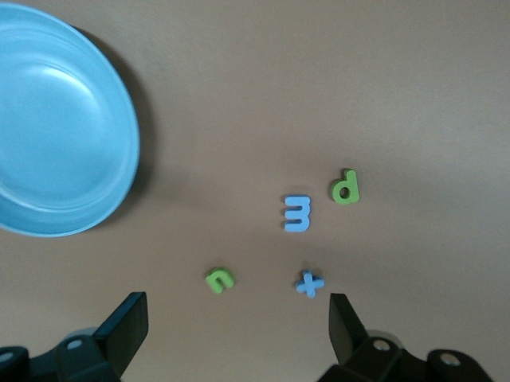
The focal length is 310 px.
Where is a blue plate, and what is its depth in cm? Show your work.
Pixel: (69, 141)
Edge pixels: (69, 26), (69, 234)
Apparent size = 234 - 26 = 208 px
Real size ≈ 18.0 cm
Depth = focal length · real size / apparent size = 310 · 18.0 / 208 = 26.8 cm
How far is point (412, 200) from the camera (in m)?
0.306
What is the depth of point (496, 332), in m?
0.348
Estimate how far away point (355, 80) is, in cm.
27.5
